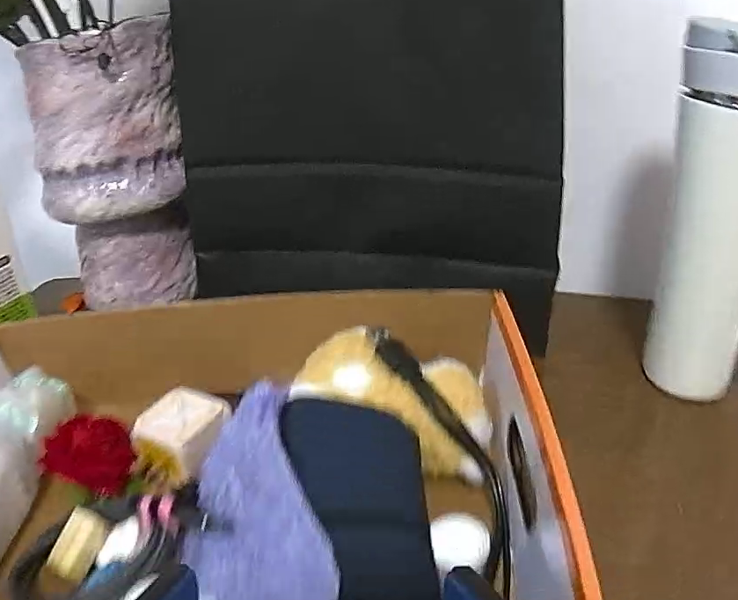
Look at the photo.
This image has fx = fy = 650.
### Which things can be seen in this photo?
In view are an open box holding a plush toy, a red flower, a black cable, a fuzzy purple and navy item and other small things, with a textured vase, a white bottle and a black panel around it.

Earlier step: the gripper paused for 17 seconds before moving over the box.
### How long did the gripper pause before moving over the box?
The gripper paused for 17 seconds.

### Of the spot at pixel (238, 354) and the navy-and-lilac pouch located at (321, 503), which is a longer way from the camera? Tell me briefly.
I'd go with the spot at pixel (238, 354).

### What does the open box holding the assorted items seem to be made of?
The open box seems to be made of cardboard.

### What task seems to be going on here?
Picking items from a box

